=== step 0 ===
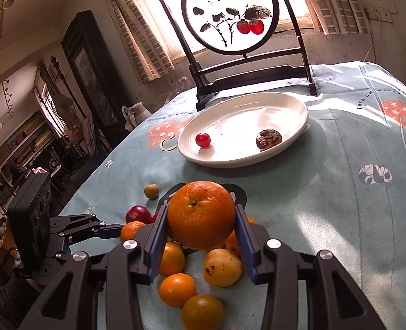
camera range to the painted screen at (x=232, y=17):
367 millimetres
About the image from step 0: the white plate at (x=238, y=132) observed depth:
345 millimetres
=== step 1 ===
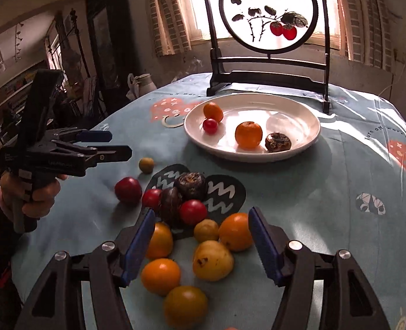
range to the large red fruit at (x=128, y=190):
223 millimetres
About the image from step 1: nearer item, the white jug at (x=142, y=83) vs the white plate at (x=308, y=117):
the white plate
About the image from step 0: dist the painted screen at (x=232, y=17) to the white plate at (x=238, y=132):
340 millimetres
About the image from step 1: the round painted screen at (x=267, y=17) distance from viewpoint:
342 millimetres
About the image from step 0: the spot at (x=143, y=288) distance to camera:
172 millimetres
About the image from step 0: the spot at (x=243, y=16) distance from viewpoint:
348 millimetres
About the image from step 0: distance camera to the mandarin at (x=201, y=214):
98 millimetres
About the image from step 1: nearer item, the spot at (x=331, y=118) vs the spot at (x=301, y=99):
the spot at (x=331, y=118)
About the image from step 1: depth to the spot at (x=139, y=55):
1410 millimetres
